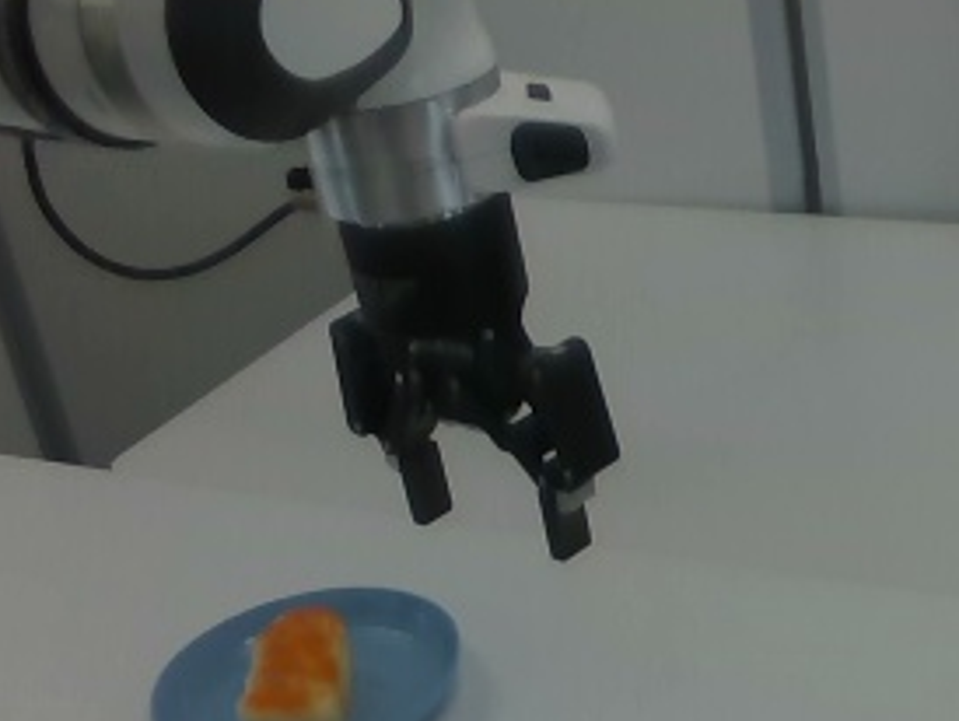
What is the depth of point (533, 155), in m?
0.878
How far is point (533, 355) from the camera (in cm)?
91.3
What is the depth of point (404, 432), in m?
0.982
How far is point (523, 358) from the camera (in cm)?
91.8
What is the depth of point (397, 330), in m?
0.910
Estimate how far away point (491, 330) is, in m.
0.915
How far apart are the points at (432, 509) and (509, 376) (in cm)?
12.0
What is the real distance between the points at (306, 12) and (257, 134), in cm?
4.9
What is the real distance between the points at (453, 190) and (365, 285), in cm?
6.4
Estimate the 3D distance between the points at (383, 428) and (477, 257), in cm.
12.7
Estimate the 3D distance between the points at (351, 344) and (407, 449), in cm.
5.6
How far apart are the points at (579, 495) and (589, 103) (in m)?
0.171
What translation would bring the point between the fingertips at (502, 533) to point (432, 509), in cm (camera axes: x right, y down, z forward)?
-3.6, -1.3, 2.2
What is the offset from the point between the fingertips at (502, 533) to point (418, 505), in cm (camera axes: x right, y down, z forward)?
-4.2, -1.4, 1.4
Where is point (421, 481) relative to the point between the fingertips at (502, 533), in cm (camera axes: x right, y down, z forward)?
-4.0, -2.6, 1.2
